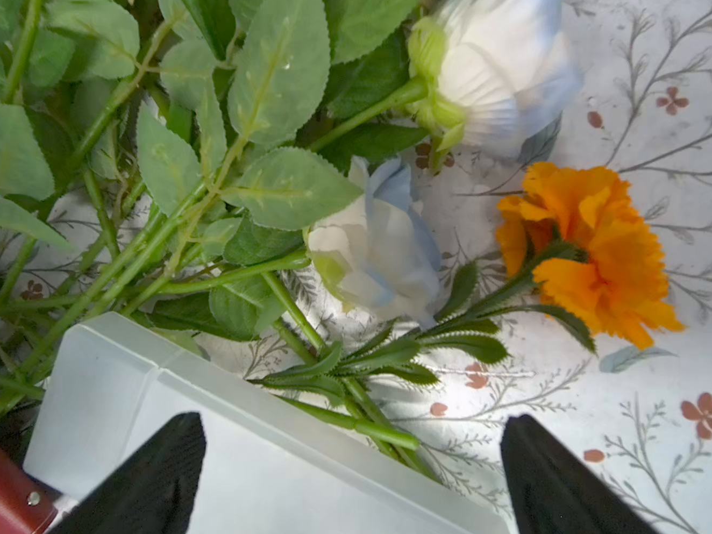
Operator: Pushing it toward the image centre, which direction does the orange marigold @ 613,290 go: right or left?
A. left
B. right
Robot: A.
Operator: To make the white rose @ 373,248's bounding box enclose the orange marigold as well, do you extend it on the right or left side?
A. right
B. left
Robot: A.
